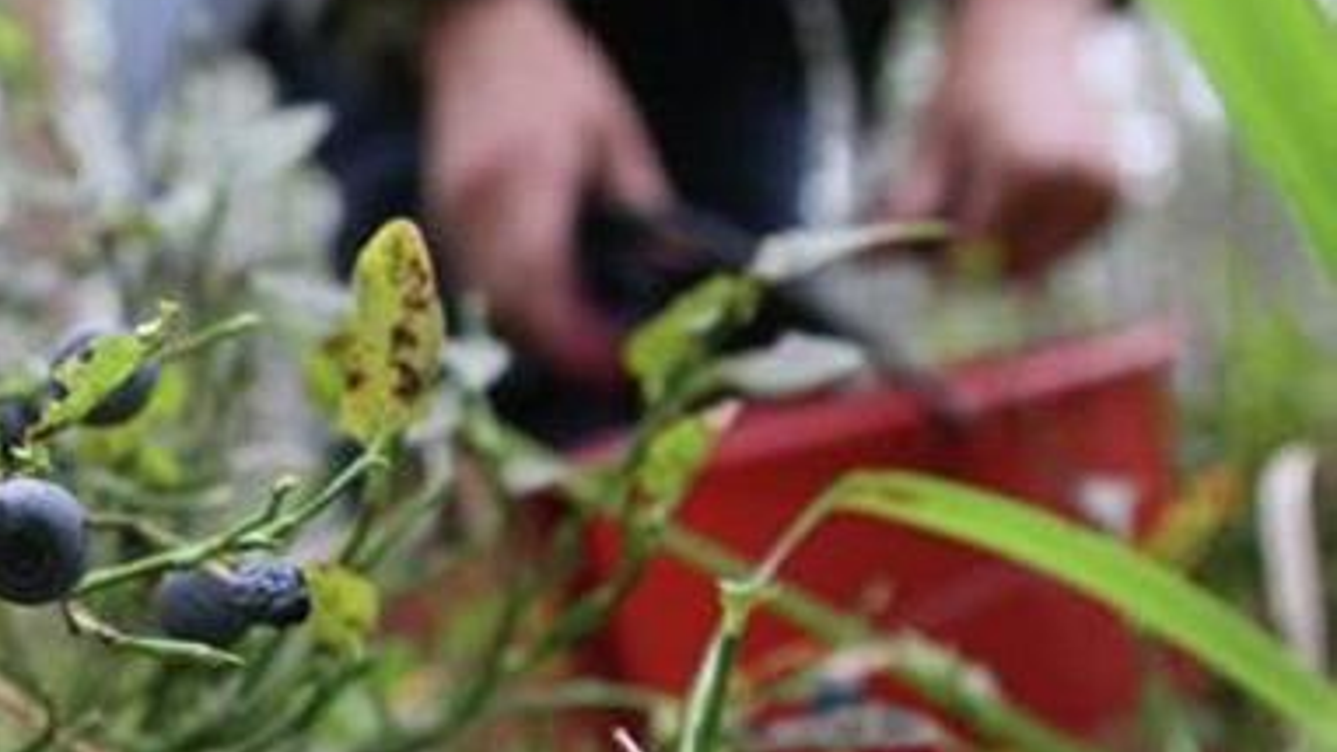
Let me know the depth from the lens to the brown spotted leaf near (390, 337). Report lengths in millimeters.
About 326 mm from the camera.
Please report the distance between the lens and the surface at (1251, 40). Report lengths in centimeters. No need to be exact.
Its depth is about 26 cm.
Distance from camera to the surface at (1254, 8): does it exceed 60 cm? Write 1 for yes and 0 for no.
0
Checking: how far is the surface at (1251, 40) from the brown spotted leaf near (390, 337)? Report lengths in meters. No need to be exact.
About 0.08 m apart.
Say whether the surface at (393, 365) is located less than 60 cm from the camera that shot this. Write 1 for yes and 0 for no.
1
